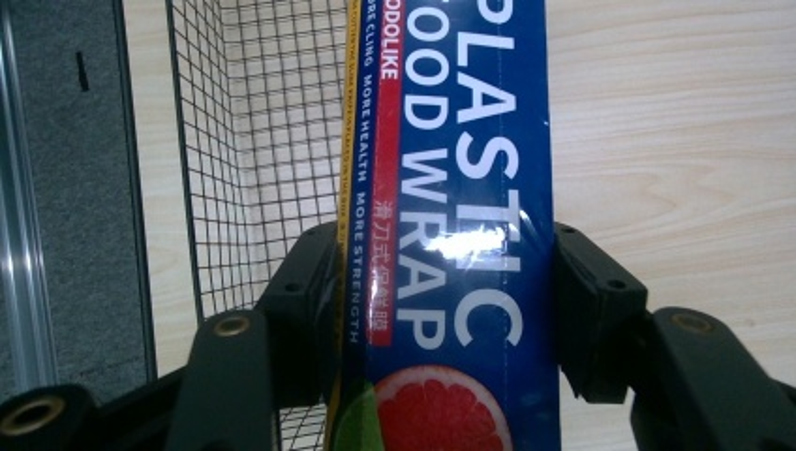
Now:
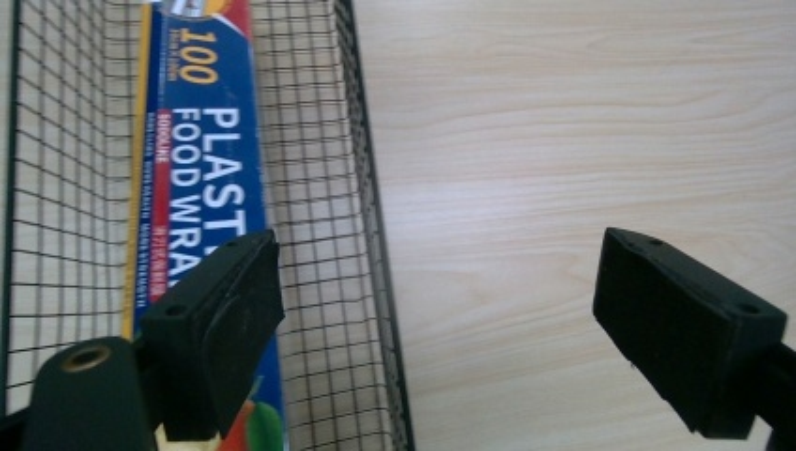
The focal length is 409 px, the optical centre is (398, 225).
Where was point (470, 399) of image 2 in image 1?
hidden
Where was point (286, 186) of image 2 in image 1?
hidden
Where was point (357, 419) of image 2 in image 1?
hidden
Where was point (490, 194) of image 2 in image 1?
[570, 117]
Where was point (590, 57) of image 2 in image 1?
out of view
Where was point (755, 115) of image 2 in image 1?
out of view
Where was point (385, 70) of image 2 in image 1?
out of view
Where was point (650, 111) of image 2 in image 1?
[759, 18]
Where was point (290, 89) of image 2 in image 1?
hidden
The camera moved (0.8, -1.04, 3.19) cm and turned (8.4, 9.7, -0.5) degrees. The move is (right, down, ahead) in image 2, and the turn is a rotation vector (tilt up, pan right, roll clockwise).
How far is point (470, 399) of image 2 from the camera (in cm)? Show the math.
In image 1: hidden, so can't triangulate
Depth by eye ≈ 25.0 cm
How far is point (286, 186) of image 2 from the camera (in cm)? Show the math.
In image 1: hidden, so can't triangulate
Depth by eye ≈ 25.6 cm
